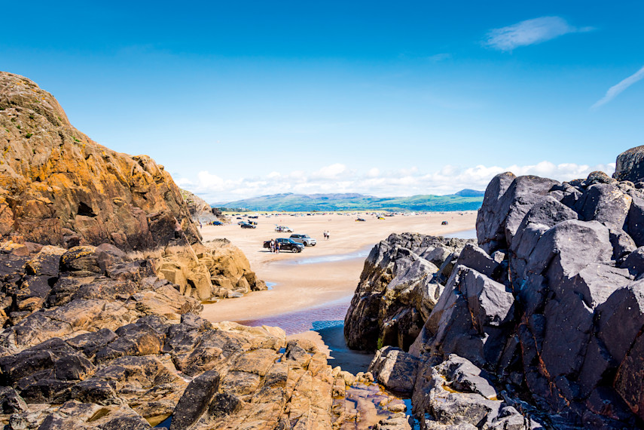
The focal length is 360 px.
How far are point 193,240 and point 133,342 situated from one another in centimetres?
1668

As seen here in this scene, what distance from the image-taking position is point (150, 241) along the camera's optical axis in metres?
21.8

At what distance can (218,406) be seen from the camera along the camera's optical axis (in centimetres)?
827

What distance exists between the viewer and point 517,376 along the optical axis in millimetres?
7852

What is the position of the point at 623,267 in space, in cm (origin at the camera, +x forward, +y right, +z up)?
(773, 641, -111)

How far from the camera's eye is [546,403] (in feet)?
22.8

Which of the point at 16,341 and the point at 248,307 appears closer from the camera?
the point at 16,341

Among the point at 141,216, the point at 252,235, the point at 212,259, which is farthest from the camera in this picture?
the point at 252,235

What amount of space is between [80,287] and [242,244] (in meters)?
36.7

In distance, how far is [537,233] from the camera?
370 inches

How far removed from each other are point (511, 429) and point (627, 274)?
404 cm

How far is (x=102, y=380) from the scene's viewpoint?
9.01 meters

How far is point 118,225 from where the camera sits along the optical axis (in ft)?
66.1

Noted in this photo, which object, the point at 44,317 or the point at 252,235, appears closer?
the point at 44,317

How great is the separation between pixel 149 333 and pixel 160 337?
43cm

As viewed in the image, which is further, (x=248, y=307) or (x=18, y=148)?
(x=248, y=307)

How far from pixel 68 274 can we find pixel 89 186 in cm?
662

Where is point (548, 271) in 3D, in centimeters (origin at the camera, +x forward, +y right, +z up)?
(838, 523, -131)

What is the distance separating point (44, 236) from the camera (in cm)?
1686

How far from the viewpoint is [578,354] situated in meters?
6.66

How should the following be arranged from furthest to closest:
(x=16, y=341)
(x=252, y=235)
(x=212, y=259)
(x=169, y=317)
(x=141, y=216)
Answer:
1. (x=252, y=235)
2. (x=212, y=259)
3. (x=141, y=216)
4. (x=169, y=317)
5. (x=16, y=341)

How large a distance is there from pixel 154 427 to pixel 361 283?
1263 cm

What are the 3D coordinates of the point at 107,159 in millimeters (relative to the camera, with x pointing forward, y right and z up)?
(21234, -12549, 3236)
